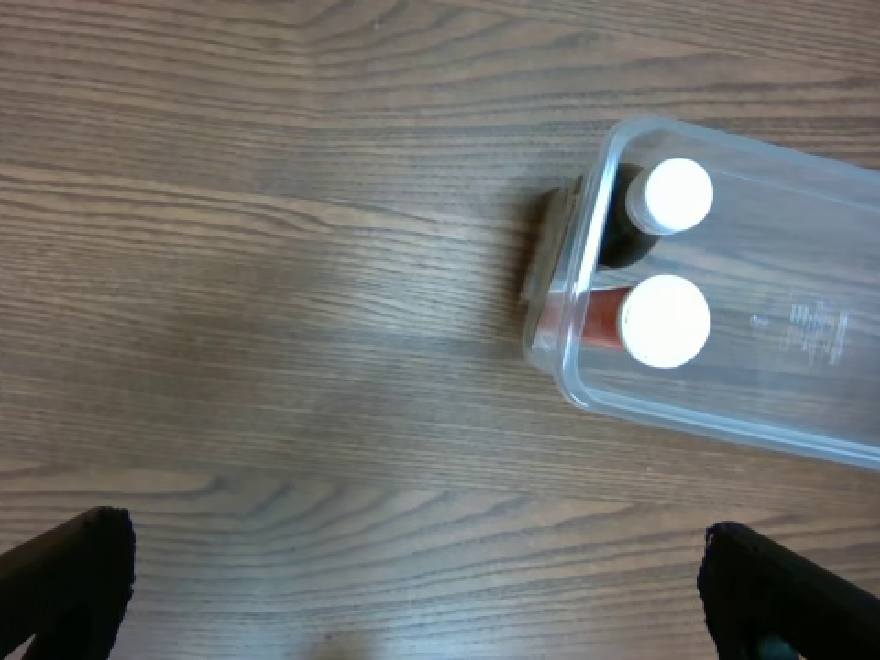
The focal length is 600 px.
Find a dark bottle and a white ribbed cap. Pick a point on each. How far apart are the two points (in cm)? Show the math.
Dark bottle: at (662, 195), depth ≈ 24.0 cm
White ribbed cap: at (662, 321), depth ≈ 21.7 cm
Gap in the image plane ≈ 5.2 cm
Depth gap = 24.0 − 21.7 = 2.3 cm
Straight-line distance = √(gap in the image plane² + depth gap²) = √(5.2² + 2.3²) = 5.7 cm
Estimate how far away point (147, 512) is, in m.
0.33
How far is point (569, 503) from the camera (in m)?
0.36
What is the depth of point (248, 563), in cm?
34.2
